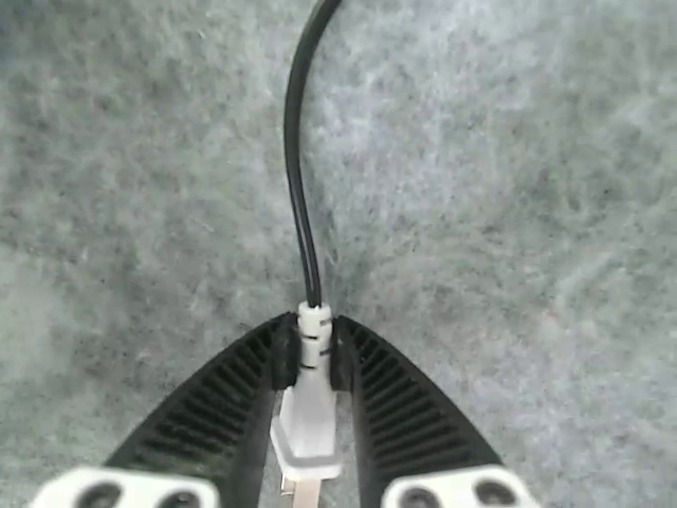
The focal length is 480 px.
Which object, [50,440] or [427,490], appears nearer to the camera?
[427,490]

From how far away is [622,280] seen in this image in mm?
124

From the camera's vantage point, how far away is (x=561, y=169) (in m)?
0.117

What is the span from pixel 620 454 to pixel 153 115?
15.9 centimetres

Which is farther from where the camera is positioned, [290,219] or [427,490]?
[290,219]

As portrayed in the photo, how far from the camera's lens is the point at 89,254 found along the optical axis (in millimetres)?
129

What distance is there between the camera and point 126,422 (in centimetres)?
14.4

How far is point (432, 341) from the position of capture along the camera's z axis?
13.2 cm

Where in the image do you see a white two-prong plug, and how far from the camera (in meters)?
(307, 413), 0.127 meters

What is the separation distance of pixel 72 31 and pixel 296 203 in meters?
0.066

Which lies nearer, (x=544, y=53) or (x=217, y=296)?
(x=544, y=53)

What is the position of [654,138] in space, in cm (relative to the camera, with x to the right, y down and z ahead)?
(7.2, -2.8, 11.3)

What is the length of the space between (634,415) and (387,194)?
0.312ft

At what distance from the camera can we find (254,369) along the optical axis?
0.104 m

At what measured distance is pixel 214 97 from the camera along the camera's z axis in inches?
4.54

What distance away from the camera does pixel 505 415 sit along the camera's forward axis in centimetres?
13.8

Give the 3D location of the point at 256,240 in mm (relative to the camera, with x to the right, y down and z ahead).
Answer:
(-24, -4, 125)
